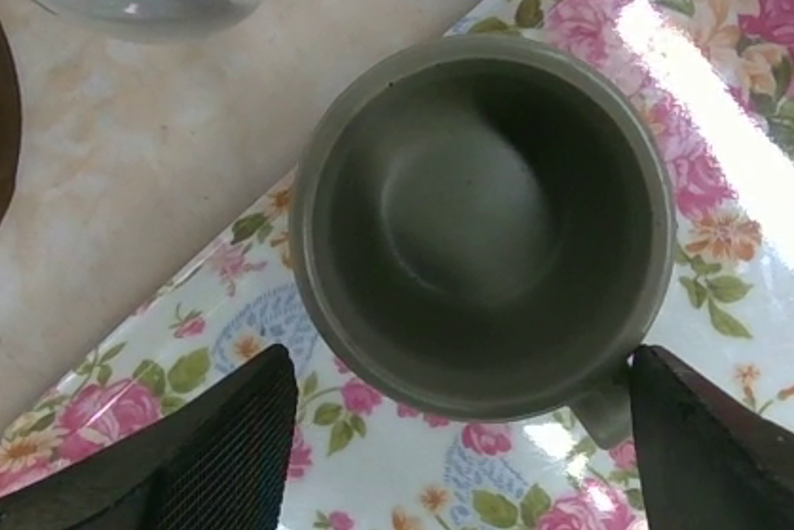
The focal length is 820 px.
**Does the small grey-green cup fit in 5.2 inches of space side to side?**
Yes.

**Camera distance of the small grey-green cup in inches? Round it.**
6 inches.

